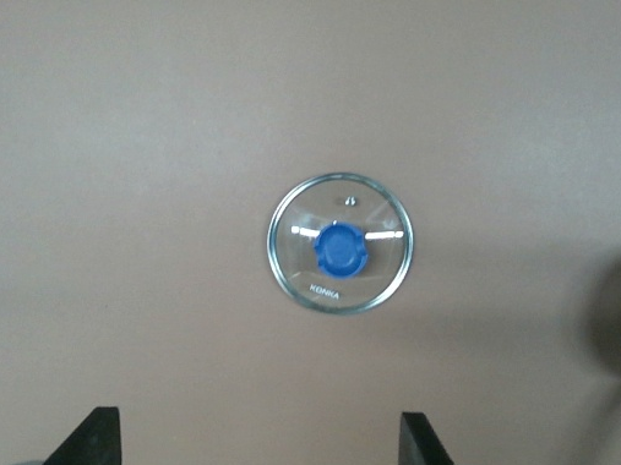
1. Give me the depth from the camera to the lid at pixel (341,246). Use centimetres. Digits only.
52.1
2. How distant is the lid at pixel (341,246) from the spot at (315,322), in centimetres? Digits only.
11.8
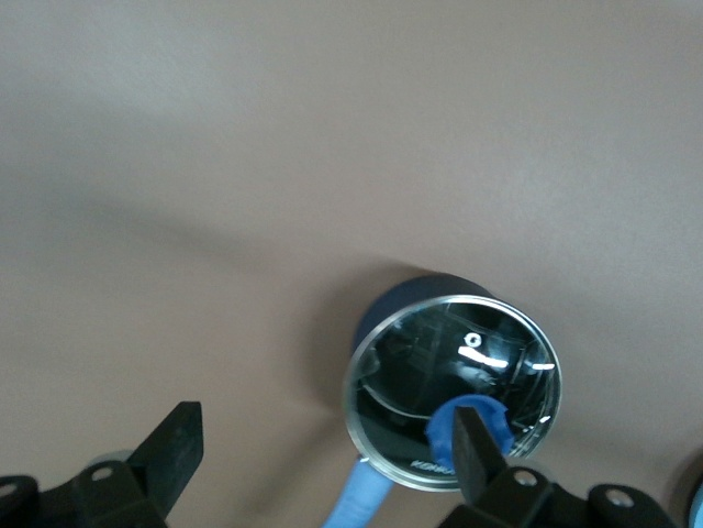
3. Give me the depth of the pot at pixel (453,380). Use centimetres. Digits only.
40.1
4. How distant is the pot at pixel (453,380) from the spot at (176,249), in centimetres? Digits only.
28.4
